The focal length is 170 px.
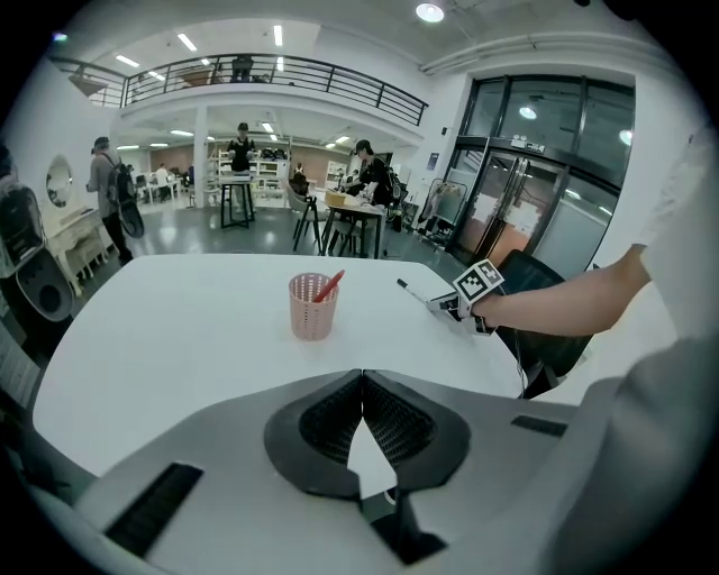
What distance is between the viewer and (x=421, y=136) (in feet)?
11.670

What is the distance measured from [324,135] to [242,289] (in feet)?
20.266

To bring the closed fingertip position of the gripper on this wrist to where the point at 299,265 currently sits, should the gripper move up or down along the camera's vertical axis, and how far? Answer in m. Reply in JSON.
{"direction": "up", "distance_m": 0.116}

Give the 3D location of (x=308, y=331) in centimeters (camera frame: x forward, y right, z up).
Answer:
(28.8, -9.3, -8.2)

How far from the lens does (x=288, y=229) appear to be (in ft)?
9.000

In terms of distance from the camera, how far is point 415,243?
146.38 inches

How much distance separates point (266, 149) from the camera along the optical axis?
2.991 meters

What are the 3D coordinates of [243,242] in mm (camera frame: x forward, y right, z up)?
(2087, -1668, 620)

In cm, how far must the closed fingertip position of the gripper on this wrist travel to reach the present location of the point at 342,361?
20.0

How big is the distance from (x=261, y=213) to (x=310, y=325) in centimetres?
392.0

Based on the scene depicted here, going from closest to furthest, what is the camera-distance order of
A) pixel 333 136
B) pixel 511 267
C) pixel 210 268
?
pixel 210 268 < pixel 511 267 < pixel 333 136

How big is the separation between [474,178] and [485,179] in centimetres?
25.7

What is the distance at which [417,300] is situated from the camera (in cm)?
50.0

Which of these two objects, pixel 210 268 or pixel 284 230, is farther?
pixel 284 230

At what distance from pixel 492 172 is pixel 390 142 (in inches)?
119.92

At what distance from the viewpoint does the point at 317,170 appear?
483.7cm

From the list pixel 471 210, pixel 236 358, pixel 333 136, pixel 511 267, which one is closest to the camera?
pixel 236 358

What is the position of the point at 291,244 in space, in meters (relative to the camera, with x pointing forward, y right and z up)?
(2.303, -0.997, 0.596)

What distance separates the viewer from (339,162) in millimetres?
4957

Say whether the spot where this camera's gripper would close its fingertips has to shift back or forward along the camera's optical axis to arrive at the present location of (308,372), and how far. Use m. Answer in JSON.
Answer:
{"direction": "forward", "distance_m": 0.145}

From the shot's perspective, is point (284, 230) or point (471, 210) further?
point (471, 210)

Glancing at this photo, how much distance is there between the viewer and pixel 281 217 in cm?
324.7

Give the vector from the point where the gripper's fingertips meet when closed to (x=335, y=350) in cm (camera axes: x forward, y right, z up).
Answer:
(19.2, -5.6, -6.8)

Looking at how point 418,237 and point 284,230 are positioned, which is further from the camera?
point 418,237

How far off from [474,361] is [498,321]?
0.114 m

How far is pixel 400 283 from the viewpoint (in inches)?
21.50

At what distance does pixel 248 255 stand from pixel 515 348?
117.4 cm
